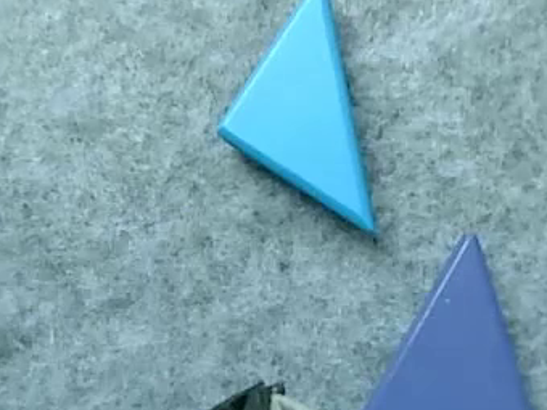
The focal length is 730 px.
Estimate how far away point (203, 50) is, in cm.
14.2
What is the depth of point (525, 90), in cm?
13.0
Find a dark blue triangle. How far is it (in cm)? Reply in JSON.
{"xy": [462, 391], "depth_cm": 11.9}
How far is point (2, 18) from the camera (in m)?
0.15
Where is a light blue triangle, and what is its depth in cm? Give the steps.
Pixel: (301, 118)
Edge pixels: (219, 131), (351, 105)
Apparent span = √((351 - 219)² + (131 - 105)²) = 135 px
True span ≈ 2.4 cm
Distance from the camera = focal length · true span / apparent span = 730 · 2.4 / 135 = 13.0 cm
